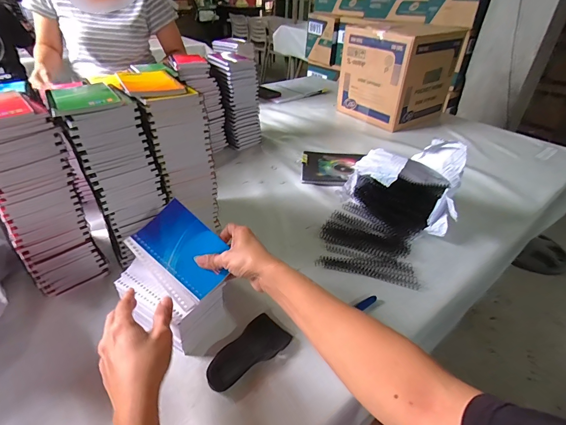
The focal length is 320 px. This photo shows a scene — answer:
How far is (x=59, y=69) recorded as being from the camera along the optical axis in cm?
108.1

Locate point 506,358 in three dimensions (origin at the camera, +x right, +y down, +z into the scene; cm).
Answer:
(85.5, 55.6, 122.0)

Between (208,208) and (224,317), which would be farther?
(208,208)

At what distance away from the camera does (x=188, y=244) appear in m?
0.43

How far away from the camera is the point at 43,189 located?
17.11 inches

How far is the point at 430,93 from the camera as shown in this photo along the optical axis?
3.434 feet

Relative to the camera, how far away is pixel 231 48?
3.585 ft

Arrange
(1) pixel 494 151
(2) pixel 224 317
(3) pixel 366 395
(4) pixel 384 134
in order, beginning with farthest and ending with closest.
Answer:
1. (4) pixel 384 134
2. (1) pixel 494 151
3. (2) pixel 224 317
4. (3) pixel 366 395

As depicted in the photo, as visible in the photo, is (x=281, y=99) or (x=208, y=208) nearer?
(x=208, y=208)

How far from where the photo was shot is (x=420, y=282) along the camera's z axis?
52.4 cm

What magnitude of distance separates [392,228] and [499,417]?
16.71 inches

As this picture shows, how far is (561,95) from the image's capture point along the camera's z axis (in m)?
1.56

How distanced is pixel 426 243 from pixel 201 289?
425 mm

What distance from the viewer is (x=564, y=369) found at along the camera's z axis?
3.938 ft

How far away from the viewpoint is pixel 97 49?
3.382ft

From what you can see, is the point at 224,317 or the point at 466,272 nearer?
the point at 224,317

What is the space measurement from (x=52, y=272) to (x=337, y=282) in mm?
442

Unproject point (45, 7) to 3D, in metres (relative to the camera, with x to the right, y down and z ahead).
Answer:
(-0.731, -0.631, 0.983)

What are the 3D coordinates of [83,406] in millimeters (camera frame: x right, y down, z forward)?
(-233, 226, 373)

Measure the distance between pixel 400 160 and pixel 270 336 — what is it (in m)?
0.41

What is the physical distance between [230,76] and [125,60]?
19.64 inches

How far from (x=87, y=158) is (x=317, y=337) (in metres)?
0.37

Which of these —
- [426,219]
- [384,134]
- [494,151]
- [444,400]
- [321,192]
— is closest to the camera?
[444,400]
